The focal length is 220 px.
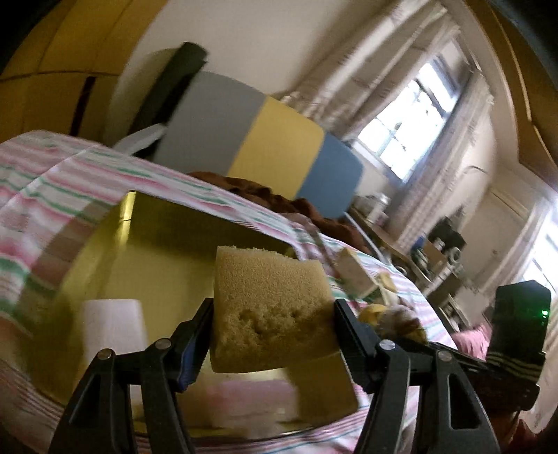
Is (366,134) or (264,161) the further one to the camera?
(366,134)

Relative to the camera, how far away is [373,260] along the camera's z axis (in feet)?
2.490

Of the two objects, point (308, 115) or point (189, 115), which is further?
point (308, 115)

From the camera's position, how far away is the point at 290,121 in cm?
96.1

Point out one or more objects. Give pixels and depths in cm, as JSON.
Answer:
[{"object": "gold tin", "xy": [146, 251], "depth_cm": 24.0}]

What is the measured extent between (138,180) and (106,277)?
0.805ft

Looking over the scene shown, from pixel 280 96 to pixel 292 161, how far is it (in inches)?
18.19

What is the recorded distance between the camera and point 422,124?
1413 mm

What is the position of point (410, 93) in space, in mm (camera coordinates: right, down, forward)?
(1183, -1304, 1232)

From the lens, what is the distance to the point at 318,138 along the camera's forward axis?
1.045m

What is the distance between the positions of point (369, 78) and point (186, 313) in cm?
147.7

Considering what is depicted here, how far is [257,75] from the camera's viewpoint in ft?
3.115

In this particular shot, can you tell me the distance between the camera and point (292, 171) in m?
1.058

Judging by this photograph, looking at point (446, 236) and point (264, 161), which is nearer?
point (264, 161)

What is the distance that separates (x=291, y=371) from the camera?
216 mm

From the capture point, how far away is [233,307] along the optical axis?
0.092 metres

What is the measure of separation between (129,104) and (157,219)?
1191mm

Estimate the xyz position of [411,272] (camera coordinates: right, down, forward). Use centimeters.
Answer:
(140.9, 28.9, 186.5)
